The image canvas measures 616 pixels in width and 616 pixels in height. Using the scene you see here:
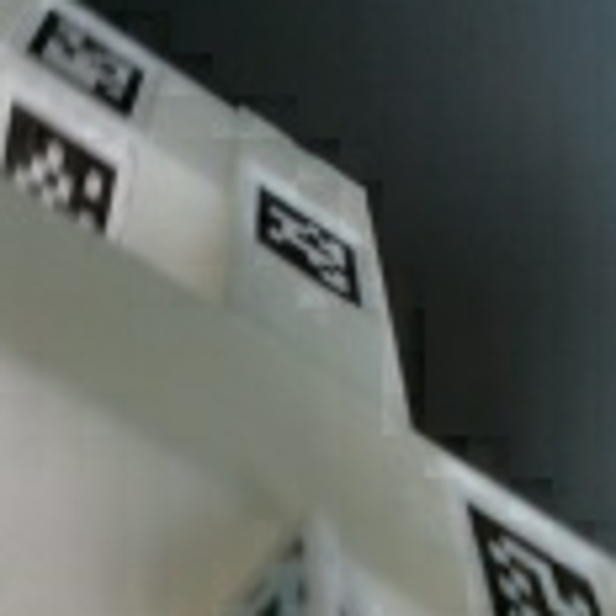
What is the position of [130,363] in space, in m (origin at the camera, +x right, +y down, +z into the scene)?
(-0.021, 0.004, 0.100)

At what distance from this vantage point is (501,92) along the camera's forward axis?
18.7 centimetres

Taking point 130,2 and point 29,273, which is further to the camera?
point 130,2

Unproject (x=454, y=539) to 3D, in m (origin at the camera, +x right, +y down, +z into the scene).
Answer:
(0.019, 0.017, 0.109)

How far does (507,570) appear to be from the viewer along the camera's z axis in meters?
0.111

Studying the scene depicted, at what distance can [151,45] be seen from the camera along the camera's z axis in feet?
0.598

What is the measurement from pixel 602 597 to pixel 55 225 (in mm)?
81

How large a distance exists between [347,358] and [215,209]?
0.037m

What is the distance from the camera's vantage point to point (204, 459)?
94mm

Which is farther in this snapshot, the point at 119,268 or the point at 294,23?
the point at 294,23

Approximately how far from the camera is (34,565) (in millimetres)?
92

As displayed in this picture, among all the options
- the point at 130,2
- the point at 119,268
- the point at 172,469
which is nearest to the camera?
the point at 172,469

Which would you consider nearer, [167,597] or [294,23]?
[167,597]

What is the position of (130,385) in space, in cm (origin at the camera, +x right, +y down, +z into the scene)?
(-2.1, 0.5, 9.7)

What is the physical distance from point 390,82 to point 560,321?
0.169 ft

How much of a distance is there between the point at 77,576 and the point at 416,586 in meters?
0.039

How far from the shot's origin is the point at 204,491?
0.092 metres

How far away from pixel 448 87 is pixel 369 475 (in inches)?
3.53

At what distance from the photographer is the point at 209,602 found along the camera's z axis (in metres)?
0.094

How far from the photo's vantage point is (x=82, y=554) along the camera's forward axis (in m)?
0.092

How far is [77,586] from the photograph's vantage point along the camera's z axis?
0.093 metres

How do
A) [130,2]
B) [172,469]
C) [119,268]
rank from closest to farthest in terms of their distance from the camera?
[172,469], [119,268], [130,2]
